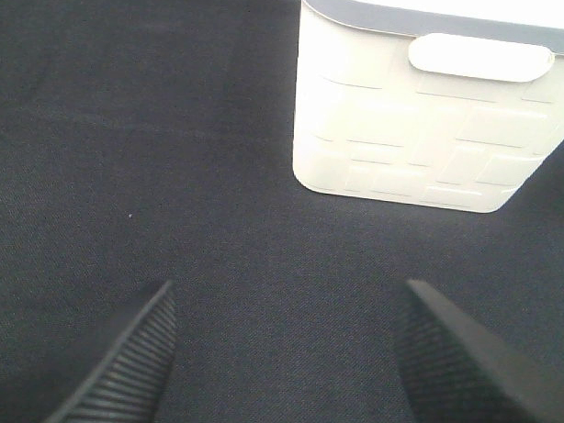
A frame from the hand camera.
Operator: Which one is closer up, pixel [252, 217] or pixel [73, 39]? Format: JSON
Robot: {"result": "pixel [252, 217]"}
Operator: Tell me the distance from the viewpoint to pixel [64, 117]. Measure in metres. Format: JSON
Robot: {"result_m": 0.485}
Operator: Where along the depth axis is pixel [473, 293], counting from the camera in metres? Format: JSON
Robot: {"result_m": 0.400}
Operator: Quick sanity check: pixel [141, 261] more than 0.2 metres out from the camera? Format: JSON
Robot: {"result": true}
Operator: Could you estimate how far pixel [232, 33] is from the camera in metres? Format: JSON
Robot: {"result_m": 0.601}
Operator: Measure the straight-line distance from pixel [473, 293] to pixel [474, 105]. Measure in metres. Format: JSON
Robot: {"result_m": 0.167}
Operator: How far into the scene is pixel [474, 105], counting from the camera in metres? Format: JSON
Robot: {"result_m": 0.322}
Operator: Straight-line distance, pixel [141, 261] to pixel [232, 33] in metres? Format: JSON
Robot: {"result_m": 0.351}
